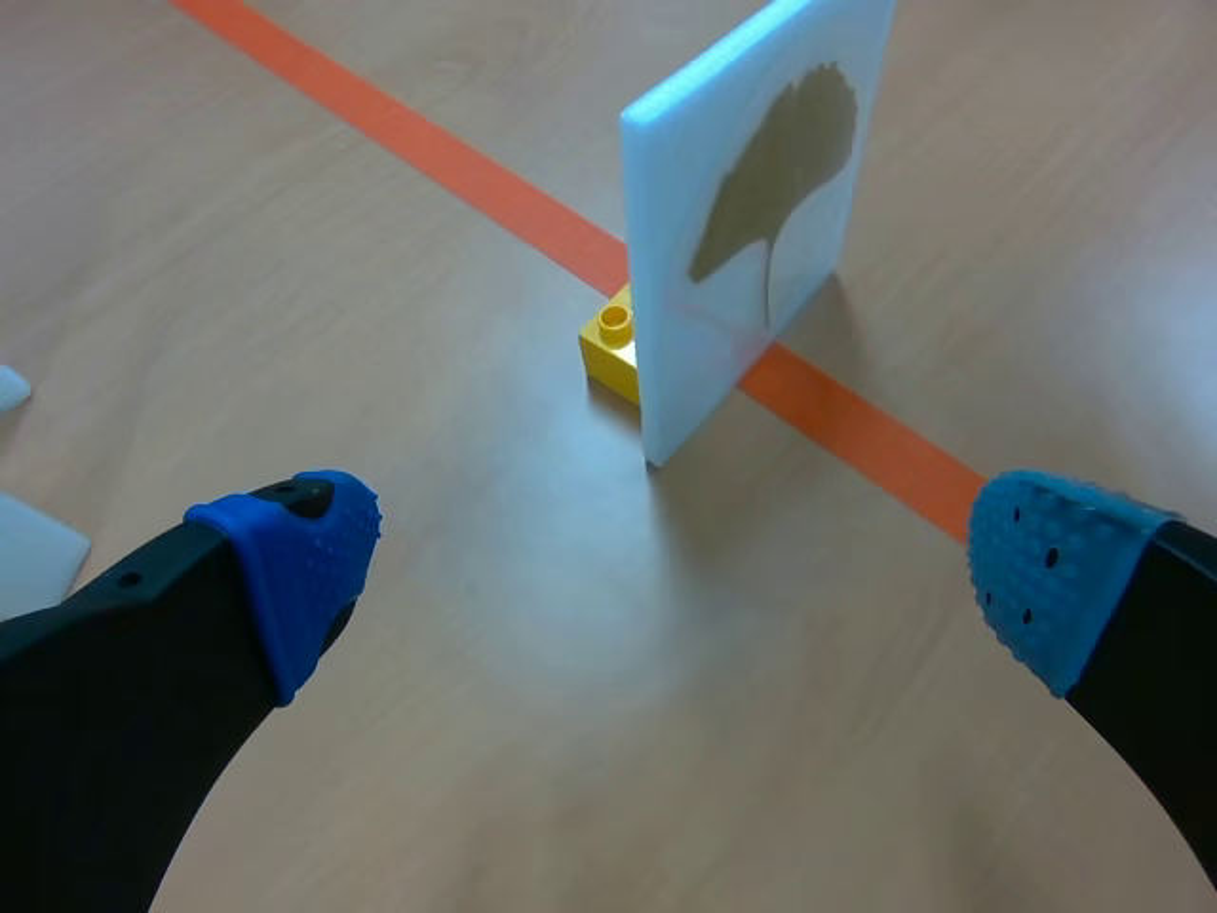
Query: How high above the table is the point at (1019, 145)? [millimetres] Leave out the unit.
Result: 0
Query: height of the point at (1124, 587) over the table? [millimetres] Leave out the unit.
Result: 101
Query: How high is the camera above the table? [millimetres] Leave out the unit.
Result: 181
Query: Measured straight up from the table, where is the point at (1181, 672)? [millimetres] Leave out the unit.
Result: 101
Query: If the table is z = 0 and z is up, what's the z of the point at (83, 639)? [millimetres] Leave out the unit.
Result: 122
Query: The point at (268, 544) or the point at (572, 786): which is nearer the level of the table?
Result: point at (572, 786)
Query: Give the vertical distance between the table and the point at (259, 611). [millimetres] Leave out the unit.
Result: 101
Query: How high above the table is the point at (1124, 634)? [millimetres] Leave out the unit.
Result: 98
